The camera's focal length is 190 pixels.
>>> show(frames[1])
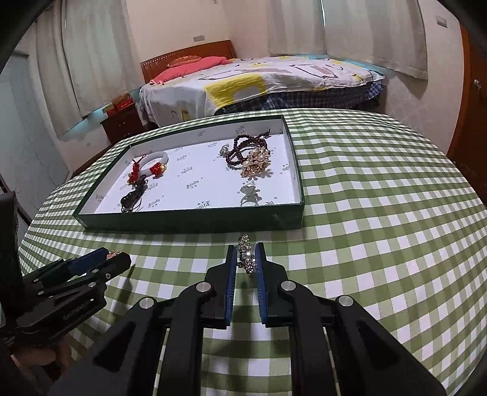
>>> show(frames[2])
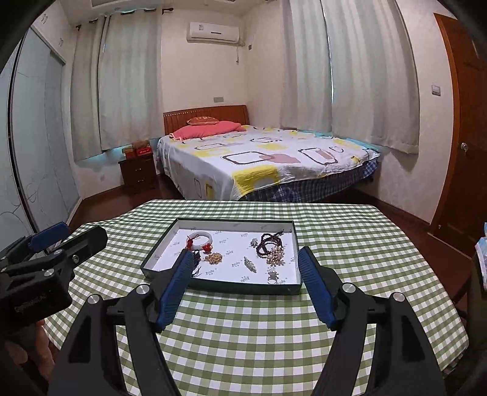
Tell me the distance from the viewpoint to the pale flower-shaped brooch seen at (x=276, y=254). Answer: Approx. 16.1 in
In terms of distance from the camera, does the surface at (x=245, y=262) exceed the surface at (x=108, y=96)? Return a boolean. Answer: False
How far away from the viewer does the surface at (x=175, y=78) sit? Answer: Approx. 82.4 in
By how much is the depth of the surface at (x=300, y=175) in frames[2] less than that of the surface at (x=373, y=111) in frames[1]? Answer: 8.7 in
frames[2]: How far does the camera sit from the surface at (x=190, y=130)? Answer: Approx. 83.3 in
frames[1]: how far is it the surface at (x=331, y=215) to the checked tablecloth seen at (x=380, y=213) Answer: Approx. 2.4 in
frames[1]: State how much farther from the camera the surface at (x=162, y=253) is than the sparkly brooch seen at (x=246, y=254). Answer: Approx. 1.9 in
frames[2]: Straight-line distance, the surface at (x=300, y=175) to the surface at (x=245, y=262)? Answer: Approx. 24.6 in
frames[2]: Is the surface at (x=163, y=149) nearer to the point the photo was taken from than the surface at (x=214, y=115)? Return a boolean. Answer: True
